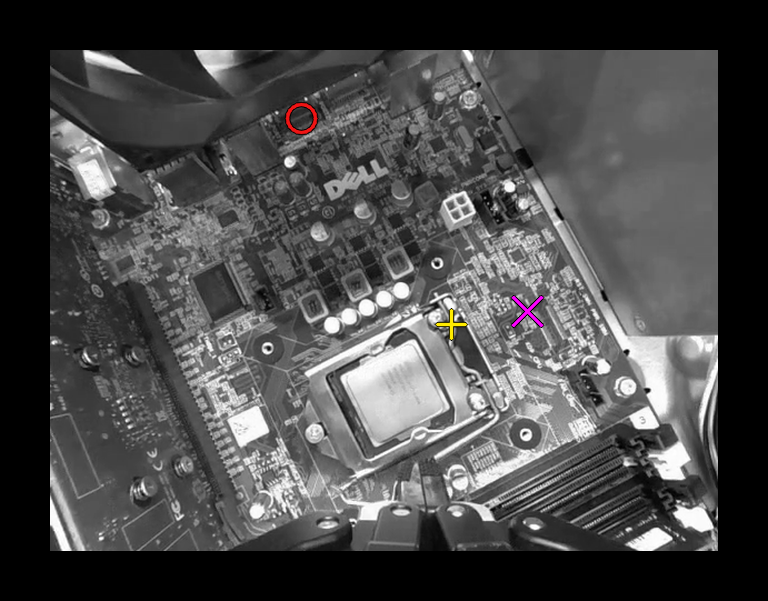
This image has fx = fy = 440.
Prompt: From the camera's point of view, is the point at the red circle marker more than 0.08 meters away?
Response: Yes.

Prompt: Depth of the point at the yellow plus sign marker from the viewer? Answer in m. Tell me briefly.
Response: About 0.171 meters from the camera.

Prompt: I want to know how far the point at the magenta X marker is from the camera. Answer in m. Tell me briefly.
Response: Depth: 0.176 meters.

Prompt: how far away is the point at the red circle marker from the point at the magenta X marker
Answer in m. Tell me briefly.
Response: I get 0.123 meters.

